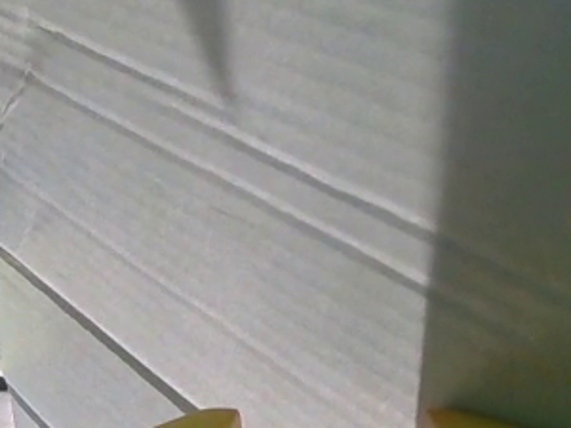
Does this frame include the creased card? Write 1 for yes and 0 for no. 1
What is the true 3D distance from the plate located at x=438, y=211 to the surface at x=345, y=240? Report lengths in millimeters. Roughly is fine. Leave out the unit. Not in the image
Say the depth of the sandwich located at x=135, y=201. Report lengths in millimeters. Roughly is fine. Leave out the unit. Sandwich not visible
